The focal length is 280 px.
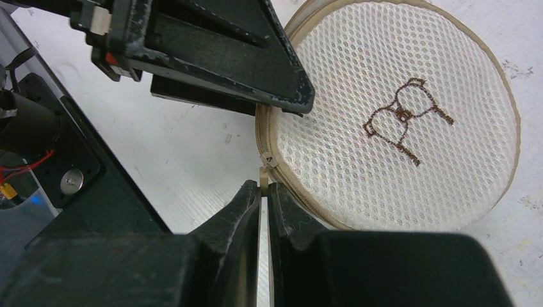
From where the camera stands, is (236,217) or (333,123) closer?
(236,217)

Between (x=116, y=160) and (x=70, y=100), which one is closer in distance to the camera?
(x=116, y=160)

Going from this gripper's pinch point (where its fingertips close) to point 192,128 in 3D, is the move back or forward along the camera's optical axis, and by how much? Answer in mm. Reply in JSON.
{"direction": "forward", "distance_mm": 167}

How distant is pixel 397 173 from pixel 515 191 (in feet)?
0.546

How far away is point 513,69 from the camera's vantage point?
267 mm

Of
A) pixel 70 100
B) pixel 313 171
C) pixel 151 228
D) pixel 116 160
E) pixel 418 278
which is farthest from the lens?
pixel 70 100

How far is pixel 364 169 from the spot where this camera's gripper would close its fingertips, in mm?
56

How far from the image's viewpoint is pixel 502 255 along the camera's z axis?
22.7 cm

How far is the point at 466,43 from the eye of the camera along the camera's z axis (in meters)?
0.164

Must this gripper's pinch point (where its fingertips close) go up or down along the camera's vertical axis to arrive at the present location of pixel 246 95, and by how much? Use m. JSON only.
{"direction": "up", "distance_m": 0.043}

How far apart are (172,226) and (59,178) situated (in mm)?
156

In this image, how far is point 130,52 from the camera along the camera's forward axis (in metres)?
0.089

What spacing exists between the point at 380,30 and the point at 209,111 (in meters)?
0.206

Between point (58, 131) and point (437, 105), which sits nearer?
point (437, 105)

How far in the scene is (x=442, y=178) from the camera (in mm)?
156

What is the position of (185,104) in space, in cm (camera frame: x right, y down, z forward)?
(-9.9, -5.7, 32.7)

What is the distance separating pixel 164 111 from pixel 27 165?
0.174m

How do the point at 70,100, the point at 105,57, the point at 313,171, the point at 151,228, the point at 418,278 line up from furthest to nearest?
the point at 70,100, the point at 151,228, the point at 313,171, the point at 105,57, the point at 418,278

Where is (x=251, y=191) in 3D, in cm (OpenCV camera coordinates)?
(-0.8, 1.7, 12.4)

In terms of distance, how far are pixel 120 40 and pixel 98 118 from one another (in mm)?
309

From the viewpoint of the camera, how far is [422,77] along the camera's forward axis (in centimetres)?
16.1

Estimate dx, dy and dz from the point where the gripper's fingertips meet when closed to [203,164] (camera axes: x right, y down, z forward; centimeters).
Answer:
(-6.8, -0.6, 15.2)

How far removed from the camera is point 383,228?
14.8 cm

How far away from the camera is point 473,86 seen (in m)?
0.164

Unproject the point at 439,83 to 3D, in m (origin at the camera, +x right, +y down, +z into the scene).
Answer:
(0.100, -0.041, 0.161)

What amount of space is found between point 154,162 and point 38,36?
305 millimetres

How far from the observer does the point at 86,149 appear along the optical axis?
326 mm
